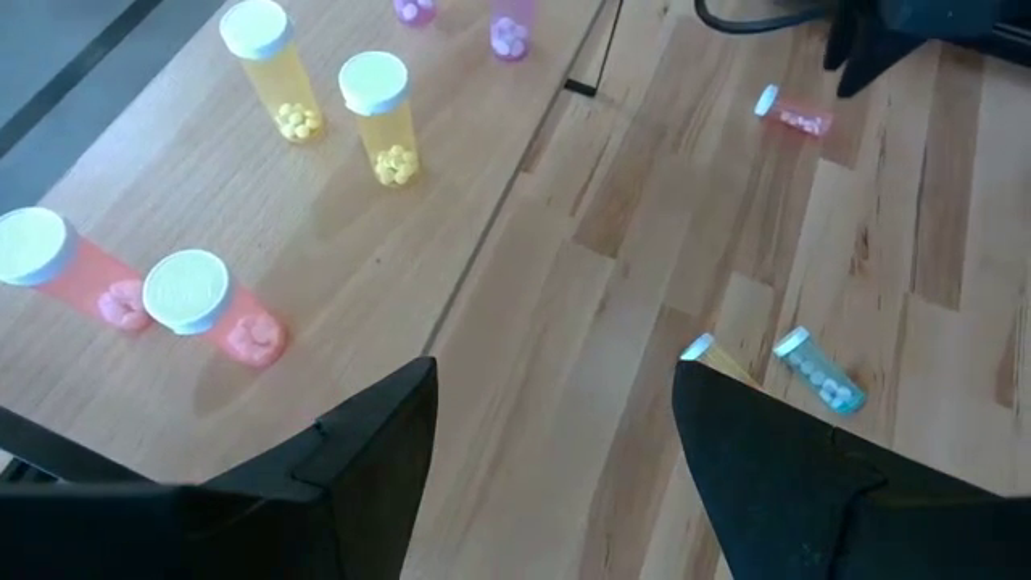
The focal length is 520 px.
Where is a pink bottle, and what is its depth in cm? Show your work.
Location: (796, 115)
Edge pixels: (760, 98), (829, 123)
Size in the image = √((829 − 760)² + (123 − 98)²) = 73 px
Real size ≈ 6.8 cm
Depth = focal length × real size / size in the image = 520 × 6.8 / 73 = 48.4 cm
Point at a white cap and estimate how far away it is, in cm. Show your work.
Location: (374, 73)
Edge pixels: (339, 83), (408, 83)
Size in the image = 408 − 339 = 69 px
Real size ≈ 2.7 cm
Depth = focal length × real size / size in the image = 520 × 2.7 / 69 = 20.3 cm
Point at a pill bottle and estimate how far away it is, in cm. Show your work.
Location: (255, 26)
Edge pixels: (251, 82), (299, 58)
Size in the image = √((299 − 251)² + (82 − 58)²) = 54 px
Real size ≈ 2.3 cm
Depth = focal length × real size / size in the image = 520 × 2.3 / 54 = 22.1 cm
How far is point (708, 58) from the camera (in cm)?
49.6
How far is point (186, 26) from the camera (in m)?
1.59
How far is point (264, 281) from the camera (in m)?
0.23
